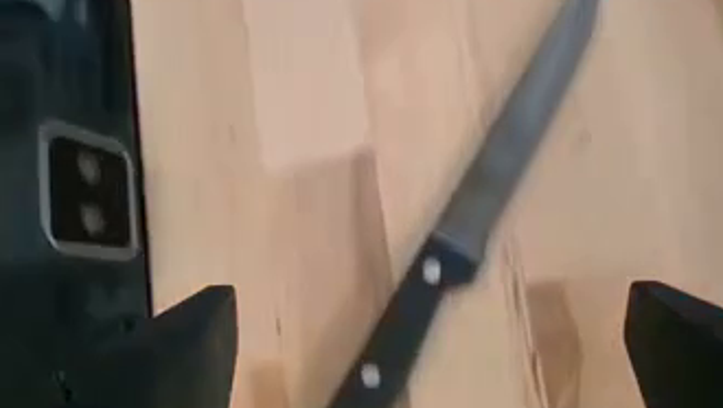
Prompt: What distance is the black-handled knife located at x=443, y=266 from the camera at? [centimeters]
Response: 23.3cm

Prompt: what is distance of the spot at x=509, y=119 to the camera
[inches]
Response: 9.4in

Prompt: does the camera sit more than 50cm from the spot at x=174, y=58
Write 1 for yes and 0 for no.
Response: 0

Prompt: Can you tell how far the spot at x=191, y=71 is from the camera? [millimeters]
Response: 287mm

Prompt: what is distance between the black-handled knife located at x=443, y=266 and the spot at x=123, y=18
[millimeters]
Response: 175mm

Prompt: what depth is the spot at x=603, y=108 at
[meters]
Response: 0.234m

